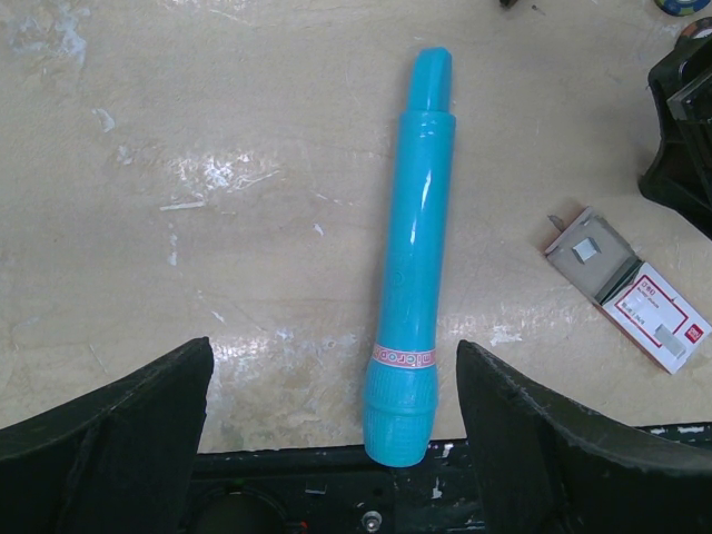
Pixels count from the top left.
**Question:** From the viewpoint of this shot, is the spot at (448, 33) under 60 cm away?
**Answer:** Yes

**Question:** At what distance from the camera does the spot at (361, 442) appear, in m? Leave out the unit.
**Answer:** 0.314

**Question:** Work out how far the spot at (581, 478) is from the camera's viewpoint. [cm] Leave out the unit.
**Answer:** 6.8

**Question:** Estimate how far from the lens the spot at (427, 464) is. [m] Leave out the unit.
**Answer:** 0.315

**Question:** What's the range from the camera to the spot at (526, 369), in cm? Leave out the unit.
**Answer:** 31.0

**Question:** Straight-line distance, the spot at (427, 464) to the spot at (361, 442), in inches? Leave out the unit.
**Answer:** 1.9

